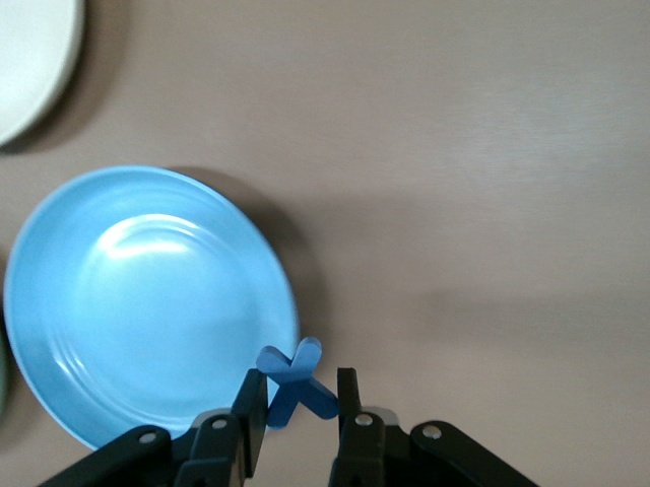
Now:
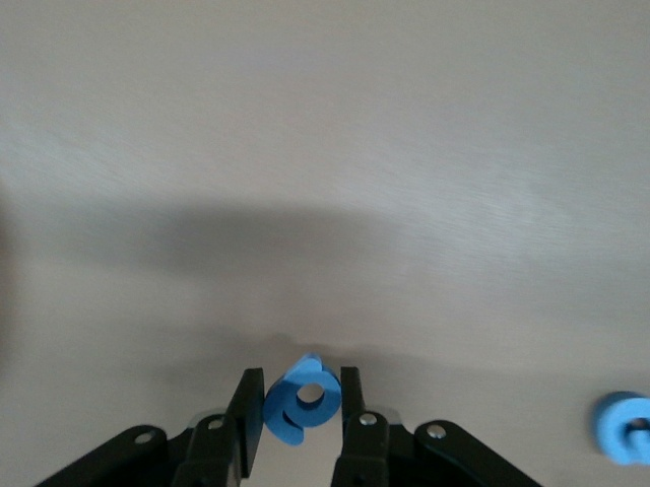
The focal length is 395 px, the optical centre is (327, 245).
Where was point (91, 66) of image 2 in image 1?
[376, 107]
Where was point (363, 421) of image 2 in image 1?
on the gripper
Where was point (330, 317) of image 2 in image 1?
[618, 257]
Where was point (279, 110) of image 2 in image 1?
[542, 100]
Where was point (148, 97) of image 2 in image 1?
[428, 119]
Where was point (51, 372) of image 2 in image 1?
[390, 350]
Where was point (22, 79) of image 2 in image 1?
[324, 132]
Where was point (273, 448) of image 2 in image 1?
[586, 372]
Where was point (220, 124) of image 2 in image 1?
[494, 125]
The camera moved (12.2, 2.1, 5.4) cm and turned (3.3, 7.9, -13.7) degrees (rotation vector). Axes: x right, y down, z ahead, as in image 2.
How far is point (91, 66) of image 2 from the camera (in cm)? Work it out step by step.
In image 1: (376, 107)
Lens distortion: small
Without the rotation = (376, 107) rotated by (-3.3, -7.9, 13.7) degrees = (349, 142)
Disparity in x = 349 − 91 = 258 px
Pixels from centre = 349 − 327 = 22 px
Depth = (focal length × move right − pixels from centre × move ahead) / disparity = (395 × 12.2 − 22 × 5.4) / 258 = (4819 − 118.8) / 258 = 4700.2 / 258 = 18.2 cm
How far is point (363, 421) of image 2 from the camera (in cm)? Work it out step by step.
In image 1: it moves with the camera, so can't triangulate
Estimated depth ≈ 11.6 cm
